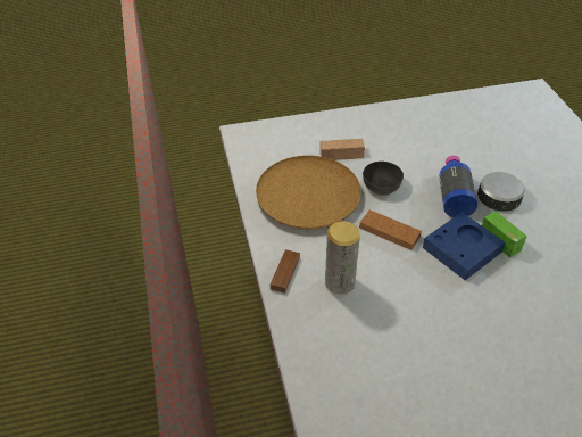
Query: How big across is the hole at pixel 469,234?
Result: 4.6 centimeters
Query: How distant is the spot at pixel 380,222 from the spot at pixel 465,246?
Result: 16.1 centimeters
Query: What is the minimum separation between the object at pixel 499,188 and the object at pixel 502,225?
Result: 4.2 centimeters
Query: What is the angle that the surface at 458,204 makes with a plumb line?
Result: 0°
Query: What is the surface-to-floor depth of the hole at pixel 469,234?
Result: 0.9 centimeters
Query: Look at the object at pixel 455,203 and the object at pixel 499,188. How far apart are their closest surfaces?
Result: 1.5 centimeters
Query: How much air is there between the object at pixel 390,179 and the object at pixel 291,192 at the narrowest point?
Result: 0.9 centimeters
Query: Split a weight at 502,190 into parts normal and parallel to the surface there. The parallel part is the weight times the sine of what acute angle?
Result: 0°
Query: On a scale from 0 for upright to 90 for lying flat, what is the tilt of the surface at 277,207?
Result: 90°
